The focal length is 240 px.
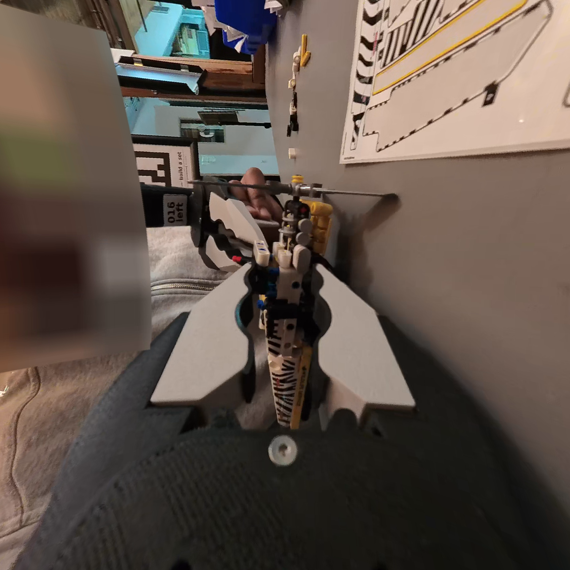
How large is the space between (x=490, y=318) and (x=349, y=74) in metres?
0.16

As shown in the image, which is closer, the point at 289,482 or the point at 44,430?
the point at 289,482

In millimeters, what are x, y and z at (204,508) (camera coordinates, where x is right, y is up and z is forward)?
(-14, -39, 42)

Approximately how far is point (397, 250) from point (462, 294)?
38 mm

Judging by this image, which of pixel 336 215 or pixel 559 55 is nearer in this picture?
pixel 559 55

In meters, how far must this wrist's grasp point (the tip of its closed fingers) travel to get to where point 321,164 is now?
0.12

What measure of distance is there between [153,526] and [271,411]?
25.5 cm

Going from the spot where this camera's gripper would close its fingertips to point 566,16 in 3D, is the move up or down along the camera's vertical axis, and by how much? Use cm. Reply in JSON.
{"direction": "up", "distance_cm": 4.0}

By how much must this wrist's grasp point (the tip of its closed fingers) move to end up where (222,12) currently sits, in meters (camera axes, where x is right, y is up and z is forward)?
(-0.102, 0.431, 0.237)

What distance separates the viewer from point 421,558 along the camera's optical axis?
0.123ft

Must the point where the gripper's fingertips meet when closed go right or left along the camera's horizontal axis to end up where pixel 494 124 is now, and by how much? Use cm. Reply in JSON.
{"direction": "right", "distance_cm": 5.5}

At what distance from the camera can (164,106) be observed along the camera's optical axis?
4.43 m

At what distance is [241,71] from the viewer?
159.5cm

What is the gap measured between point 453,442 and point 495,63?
9.6 cm

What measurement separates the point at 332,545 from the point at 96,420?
0.06 meters

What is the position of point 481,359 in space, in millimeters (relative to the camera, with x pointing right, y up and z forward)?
(58, -22, 71)

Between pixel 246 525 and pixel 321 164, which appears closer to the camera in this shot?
pixel 246 525

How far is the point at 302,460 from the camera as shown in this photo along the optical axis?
49 millimetres

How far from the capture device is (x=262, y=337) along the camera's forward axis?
329 millimetres

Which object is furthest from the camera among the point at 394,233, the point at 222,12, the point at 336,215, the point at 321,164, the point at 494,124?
the point at 222,12

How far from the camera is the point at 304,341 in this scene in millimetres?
172

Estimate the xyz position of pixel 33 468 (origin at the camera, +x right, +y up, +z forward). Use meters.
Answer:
(-0.215, -0.156, 0.204)

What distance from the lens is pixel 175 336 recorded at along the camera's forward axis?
0.270 ft

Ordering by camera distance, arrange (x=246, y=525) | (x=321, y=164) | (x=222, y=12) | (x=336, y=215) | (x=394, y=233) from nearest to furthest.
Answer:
(x=246, y=525) < (x=394, y=233) < (x=336, y=215) < (x=321, y=164) < (x=222, y=12)

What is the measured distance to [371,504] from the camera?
0.04m

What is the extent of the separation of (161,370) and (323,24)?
0.27 m

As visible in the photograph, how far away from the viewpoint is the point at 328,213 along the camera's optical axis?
0.14 m
